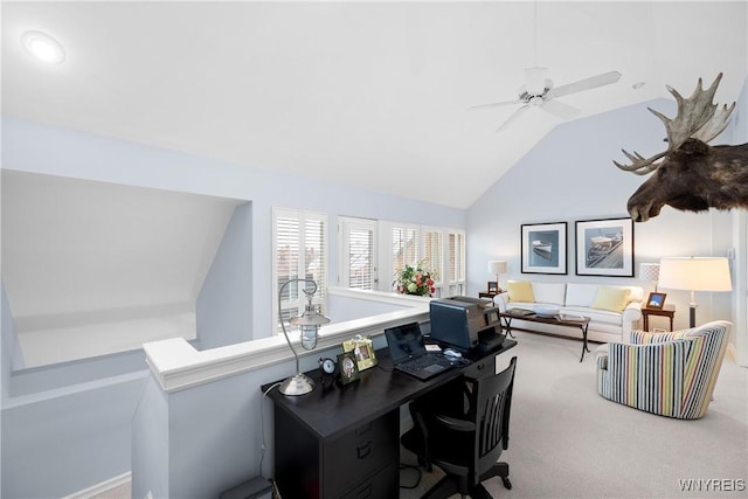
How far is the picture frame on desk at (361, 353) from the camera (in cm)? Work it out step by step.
Opposite edges: (355, 336), (370, 368)
True size ≈ 20.1 cm
Apparent size = √((370 - 355)² + (368 - 336)²) = 35 px
Focal length ≈ 310 px
Distance = focal length × true size / apparent size = 310 × 20.1 / 35 = 178.0 cm
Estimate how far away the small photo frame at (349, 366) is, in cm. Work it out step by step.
Opposite edges: (346, 352), (349, 384)
True size ≈ 16.4 cm
Apparent size = √((349 - 346)² + (384 - 352)²) = 32 px
Distance = focal length × true size / apparent size = 310 × 16.4 / 32 = 158.9 cm
